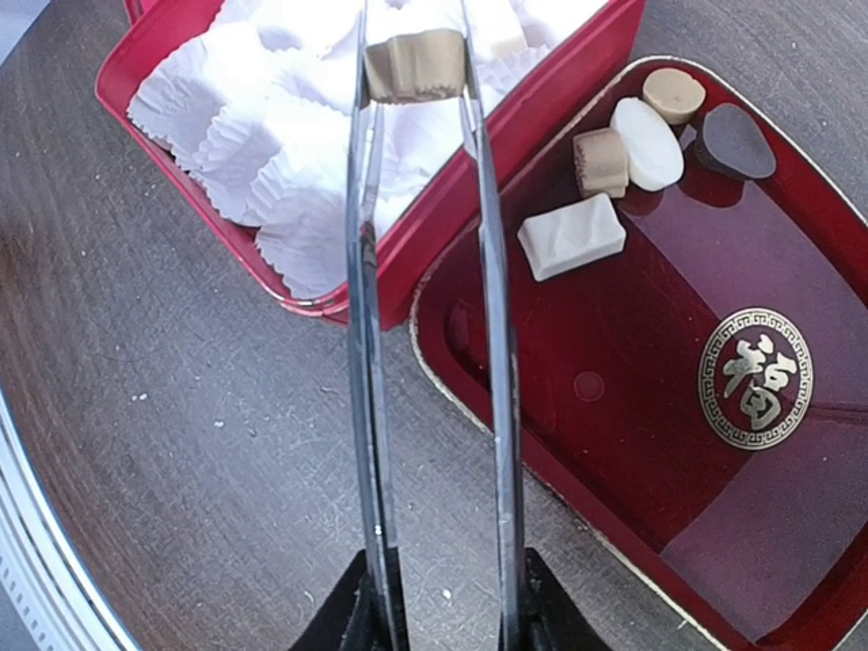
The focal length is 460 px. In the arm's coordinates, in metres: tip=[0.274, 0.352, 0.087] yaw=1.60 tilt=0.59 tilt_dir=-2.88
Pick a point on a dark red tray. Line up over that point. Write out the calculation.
Dark red tray: at (749, 536)
Going straight down, the gripper lands at: (479, 497)
Gap right in the image ~ 0.111 m
Gap up in the image ~ -0.026 m
Image right, in the arm's axes = (cos(yaw), sin(yaw)) = (cos(1.60), sin(1.60)) = (-0.029, 1.000)
Image up, in the arm's axes = (-sin(yaw), cos(yaw)) = (-1.000, -0.029)
Move = gap right * image right + gap up * image up = 0.111 * (-0.029, 1.000) + (-0.026) * (-1.000, -0.029) = (0.023, 0.112) m
New position = tip + move = (0.274, 0.352) + (0.023, 0.112) = (0.297, 0.464) m
Length of the move = sqrt(0.023**2 + 0.112**2) = 0.114 m
Lined up before the move (within 0.02 m)? 0.114 >= 0.02, so no
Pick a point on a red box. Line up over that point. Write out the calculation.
Red box: at (583, 64)
Going straight down, the gripper lands at: (479, 497)
Gap right in the image ~ 0.046 m
Gap up in the image ~ 0.146 m
Image right, in the arm's axes = (cos(yaw), sin(yaw)) = (cos(1.60), sin(1.60)) = (-0.029, 1.000)
Image up, in the arm's axes = (-sin(yaw), cos(yaw)) = (-1.000, -0.029)
Move = gap right * image right + gap up * image up = 0.046 * (-0.029, 1.000) + 0.146 * (-1.000, -0.029) = (-0.147, 0.042) m
New position = tip + move = (0.274, 0.352) + (-0.147, 0.042) = (0.127, 0.394) m
Length of the move = sqrt((-0.147)**2 + 0.042**2) = 0.153 m
Lined up before the move (within 0.02 m)? 0.153 >= 0.02, so no
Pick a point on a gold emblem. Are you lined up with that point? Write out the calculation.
Gold emblem: at (754, 366)
Going straight down, the gripper lands at: (479, 497)
Gap right in the image ~ 0.111 m
Gap up in the image ~ 0.044 m
Image right, in the arm's axes = (cos(yaw), sin(yaw)) = (cos(1.60), sin(1.60)) = (-0.029, 1.000)
Image up, in the arm's axes = (-sin(yaw), cos(yaw)) = (-1.000, -0.029)
Move = gap right * image right + gap up * image up = 0.111 * (-0.029, 1.000) + 0.044 * (-1.000, -0.029) = (-0.047, 0.110) m
New position = tip + move = (0.274, 0.352) + (-0.047, 0.110) = (0.227, 0.462) m
Length of the move = sqrt((-0.047)**2 + 0.110**2) = 0.120 m
Lined up (within 0.02 m)? 0.120 >= 0.02, so no
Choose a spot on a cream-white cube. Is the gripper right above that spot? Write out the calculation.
Cream-white cube: at (579, 233)
Going straight down, the gripper lands at: (479, 497)
Gap right in the image ~ 0.040 m
Gap up in the image ~ 0.093 m
Image right, in the arm's axes = (cos(yaw), sin(yaw)) = (cos(1.60), sin(1.60)) = (-0.029, 1.000)
Image up, in the arm's axes = (-sin(yaw), cos(yaw)) = (-1.000, -0.029)
Move = gap right * image right + gap up * image up = 0.040 * (-0.029, 1.000) + 0.093 * (-1.000, -0.029) = (-0.094, 0.037) m
New position = tip + move = (0.274, 0.352) + (-0.094, 0.037) = (0.180, 0.389) m
Length of the move = sqrt((-0.094)**2 + 0.037**2) = 0.101 m
Lined up (within 0.02 m)? 0.101 >= 0.02, so no
